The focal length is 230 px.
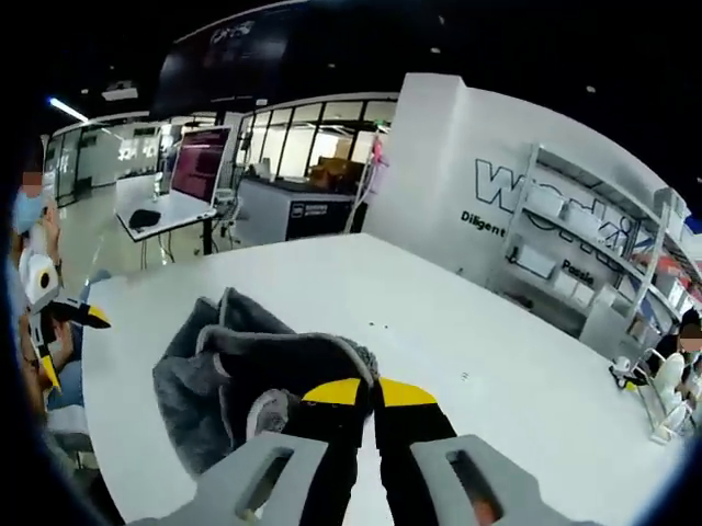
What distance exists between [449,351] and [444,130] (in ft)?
8.335

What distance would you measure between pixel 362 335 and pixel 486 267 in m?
2.337

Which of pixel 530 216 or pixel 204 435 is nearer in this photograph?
pixel 204 435

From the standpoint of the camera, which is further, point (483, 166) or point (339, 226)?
point (339, 226)

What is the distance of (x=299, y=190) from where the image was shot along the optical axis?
2.162 meters

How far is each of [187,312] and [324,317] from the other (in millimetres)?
293

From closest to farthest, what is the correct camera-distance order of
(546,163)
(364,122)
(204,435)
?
(204,435)
(546,163)
(364,122)

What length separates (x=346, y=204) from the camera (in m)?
2.730

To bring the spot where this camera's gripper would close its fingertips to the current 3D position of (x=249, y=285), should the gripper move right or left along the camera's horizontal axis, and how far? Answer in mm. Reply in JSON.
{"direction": "left", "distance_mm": 282}

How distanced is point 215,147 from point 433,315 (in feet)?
2.508

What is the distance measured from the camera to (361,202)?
271.2 centimetres

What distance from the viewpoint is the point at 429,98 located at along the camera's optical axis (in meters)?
2.085

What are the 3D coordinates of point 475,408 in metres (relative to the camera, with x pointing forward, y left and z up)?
(0.325, -0.200, -0.242)

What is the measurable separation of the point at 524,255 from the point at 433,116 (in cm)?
181.6

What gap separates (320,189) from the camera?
2.602 meters

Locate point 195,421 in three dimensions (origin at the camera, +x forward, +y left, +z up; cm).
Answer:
(17.4, 19.4, -17.4)

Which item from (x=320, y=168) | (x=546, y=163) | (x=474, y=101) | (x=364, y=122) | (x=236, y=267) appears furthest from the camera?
(x=364, y=122)

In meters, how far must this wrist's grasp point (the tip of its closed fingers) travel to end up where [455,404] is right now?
0.306

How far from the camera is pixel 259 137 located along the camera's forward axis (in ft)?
16.143

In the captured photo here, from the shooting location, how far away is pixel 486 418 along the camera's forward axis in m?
0.305

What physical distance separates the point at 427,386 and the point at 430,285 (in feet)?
1.499

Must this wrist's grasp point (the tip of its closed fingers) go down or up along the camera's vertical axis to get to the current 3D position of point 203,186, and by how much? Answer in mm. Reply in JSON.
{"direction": "up", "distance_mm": 298}

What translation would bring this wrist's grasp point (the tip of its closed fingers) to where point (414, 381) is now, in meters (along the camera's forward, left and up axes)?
(0.240, -0.078, -0.137)

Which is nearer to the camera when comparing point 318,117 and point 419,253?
point 419,253

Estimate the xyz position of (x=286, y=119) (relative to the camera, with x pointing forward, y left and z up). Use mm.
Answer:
(4342, 1766, 3541)

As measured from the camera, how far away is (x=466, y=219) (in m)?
2.360

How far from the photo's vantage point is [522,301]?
1980mm
